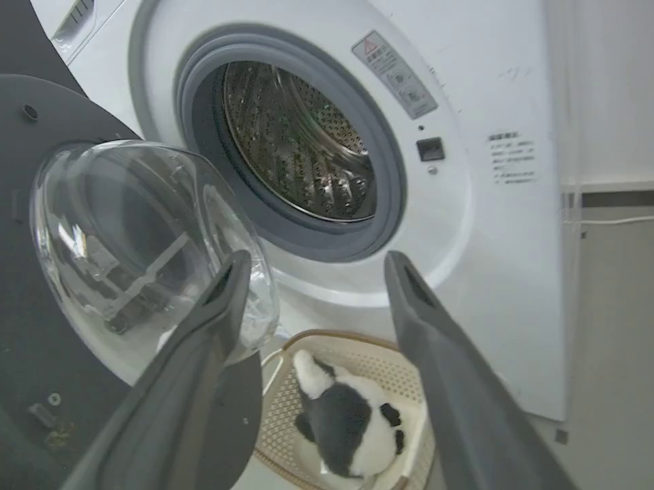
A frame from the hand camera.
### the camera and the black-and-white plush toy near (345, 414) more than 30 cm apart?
Yes.

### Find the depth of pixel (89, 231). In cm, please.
It's about 24.2 cm away.

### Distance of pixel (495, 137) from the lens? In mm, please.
Its depth is about 252 mm.

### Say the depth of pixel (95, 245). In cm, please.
About 24.1 cm.

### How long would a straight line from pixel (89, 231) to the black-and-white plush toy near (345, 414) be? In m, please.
Approximately 0.455 m.

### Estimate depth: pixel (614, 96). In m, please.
Approximately 0.625 m.

